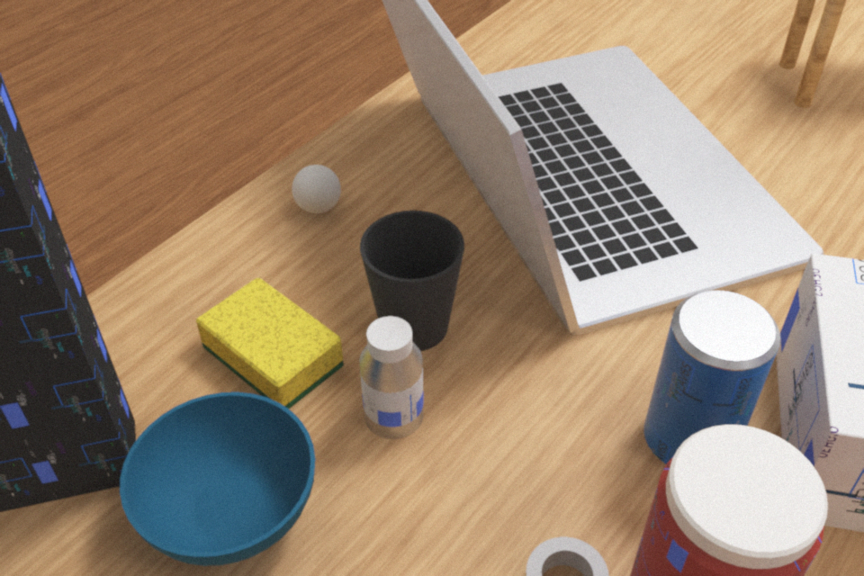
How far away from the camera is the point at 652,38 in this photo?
104.7 centimetres

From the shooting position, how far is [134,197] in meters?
2.31

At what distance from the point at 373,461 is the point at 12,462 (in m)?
0.23

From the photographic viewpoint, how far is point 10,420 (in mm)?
574

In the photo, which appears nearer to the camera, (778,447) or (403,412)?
(778,447)

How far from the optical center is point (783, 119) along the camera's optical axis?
3.086 ft

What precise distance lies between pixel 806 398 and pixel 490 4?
251.3 cm

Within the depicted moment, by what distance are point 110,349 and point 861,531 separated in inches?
21.90

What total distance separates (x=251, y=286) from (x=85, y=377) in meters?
0.19

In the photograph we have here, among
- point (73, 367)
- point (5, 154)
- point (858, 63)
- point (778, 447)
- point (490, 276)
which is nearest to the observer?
point (5, 154)

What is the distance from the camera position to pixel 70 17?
2903 mm

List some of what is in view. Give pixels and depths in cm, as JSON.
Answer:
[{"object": "can", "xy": [709, 368], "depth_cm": 57.1}, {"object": "ball", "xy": [316, 189], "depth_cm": 81.4}]

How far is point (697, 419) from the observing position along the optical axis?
60.6 cm

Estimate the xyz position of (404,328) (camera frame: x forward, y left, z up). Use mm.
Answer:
(627, 18, -27)

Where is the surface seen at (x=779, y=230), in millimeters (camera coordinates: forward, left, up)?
(808, -298, 49)

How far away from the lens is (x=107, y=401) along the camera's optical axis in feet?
1.95

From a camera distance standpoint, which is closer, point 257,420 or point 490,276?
point 257,420

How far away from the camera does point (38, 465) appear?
610 millimetres
